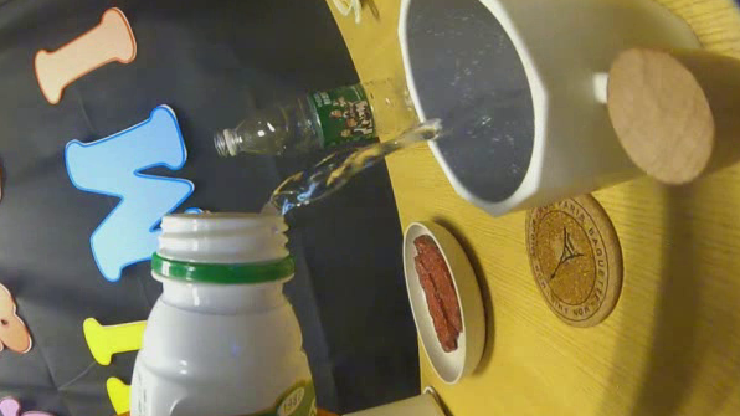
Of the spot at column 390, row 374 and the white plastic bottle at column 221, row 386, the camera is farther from the spot at column 390, row 374.
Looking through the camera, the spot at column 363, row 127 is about 37.3 centimeters away.
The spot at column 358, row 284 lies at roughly 77.9 centimeters from the camera.
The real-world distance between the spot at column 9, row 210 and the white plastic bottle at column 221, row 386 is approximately 105.8 centimeters.
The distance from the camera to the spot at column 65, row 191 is 72.7 centimeters.
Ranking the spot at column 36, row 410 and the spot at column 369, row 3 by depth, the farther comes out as the spot at column 36, row 410.
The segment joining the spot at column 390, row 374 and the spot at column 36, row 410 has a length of 102.2 centimeters.
